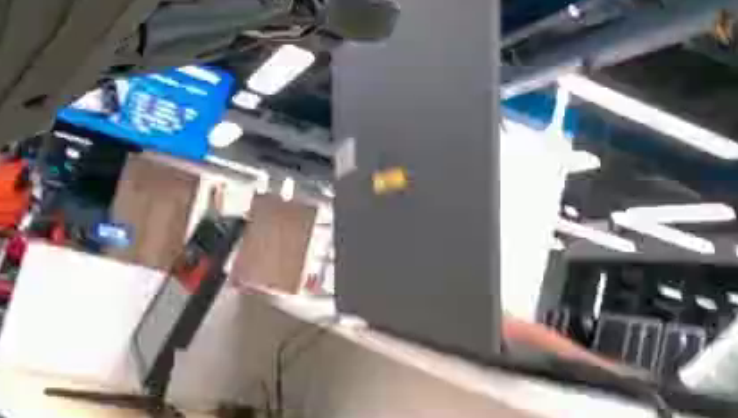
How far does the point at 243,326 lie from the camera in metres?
1.57

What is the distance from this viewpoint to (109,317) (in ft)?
4.98

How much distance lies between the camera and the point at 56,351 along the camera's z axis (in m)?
1.47

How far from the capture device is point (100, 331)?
1.50 metres

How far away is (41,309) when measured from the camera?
57.92 inches

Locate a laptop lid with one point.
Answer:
(417,165)

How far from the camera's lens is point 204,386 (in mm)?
1548
